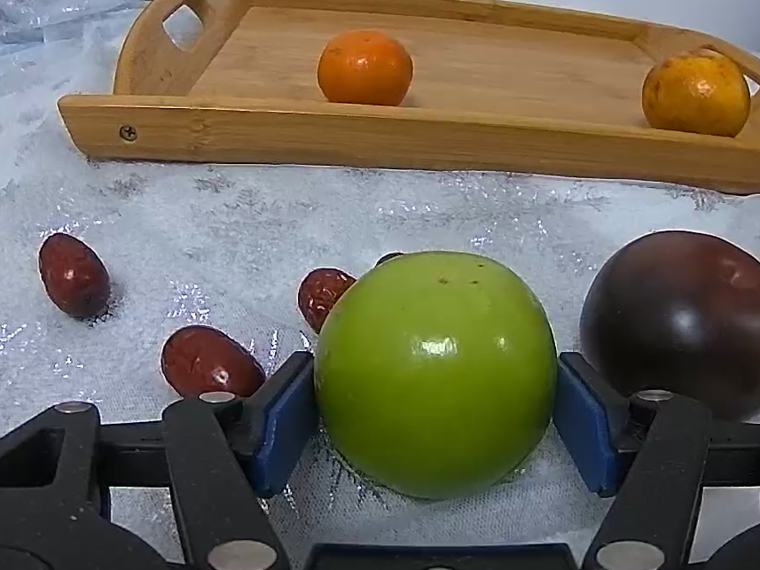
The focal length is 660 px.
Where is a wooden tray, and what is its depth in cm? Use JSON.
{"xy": [514, 85], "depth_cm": 36.6}
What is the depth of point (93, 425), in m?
0.085
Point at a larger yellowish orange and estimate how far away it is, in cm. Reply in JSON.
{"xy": [697, 89], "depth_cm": 28.5}
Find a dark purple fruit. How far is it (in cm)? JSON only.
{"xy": [682, 313], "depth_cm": 16.5}
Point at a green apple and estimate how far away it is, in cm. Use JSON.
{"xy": [435, 357], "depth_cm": 12.5}
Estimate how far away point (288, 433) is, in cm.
11.5
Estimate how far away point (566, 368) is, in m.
0.135
